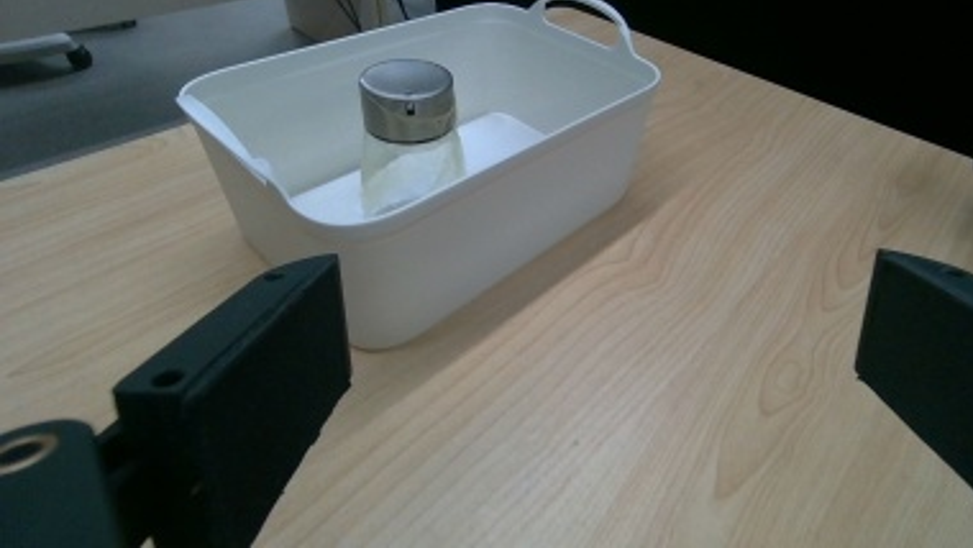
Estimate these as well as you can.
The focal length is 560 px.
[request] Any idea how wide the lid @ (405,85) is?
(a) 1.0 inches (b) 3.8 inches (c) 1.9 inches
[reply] c
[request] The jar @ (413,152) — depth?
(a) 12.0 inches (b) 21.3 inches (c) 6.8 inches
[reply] a
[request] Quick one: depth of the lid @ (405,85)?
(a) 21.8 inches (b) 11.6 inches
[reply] b
